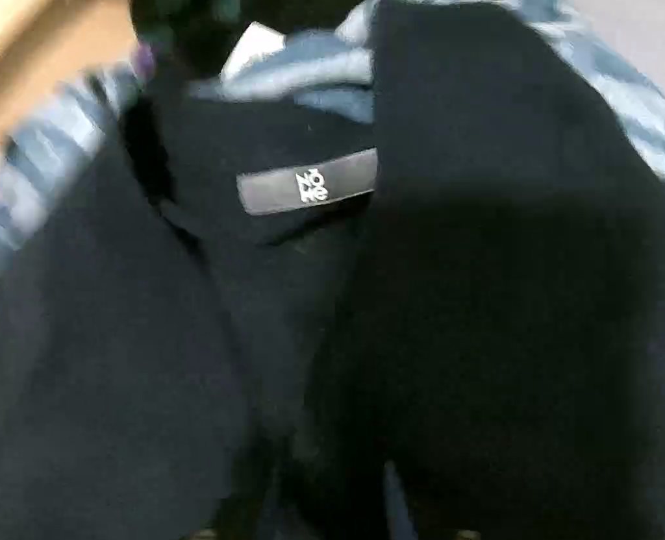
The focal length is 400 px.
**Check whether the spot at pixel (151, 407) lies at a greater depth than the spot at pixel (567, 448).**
Yes.

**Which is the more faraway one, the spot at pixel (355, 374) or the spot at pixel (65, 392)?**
spot at pixel (65, 392)

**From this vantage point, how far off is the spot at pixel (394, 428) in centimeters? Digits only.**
11.0

